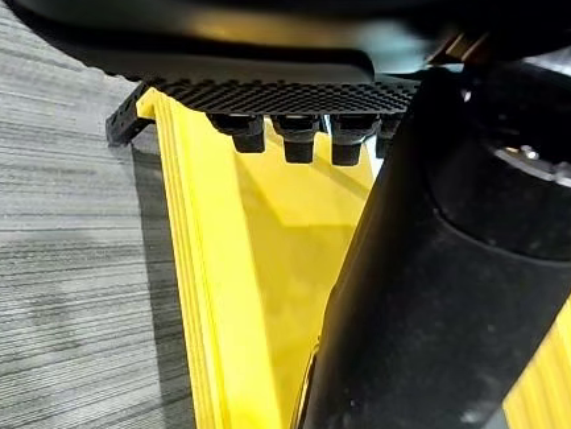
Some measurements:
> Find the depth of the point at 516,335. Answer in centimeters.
6.8 centimeters or so.
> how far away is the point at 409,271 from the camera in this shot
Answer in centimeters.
It's 6.8 centimeters away.
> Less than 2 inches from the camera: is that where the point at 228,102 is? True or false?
False.
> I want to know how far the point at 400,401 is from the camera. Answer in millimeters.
Depth: 80 millimeters.
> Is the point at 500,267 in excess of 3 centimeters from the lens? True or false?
True.
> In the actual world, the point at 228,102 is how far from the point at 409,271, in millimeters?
Approximately 51 millimeters.
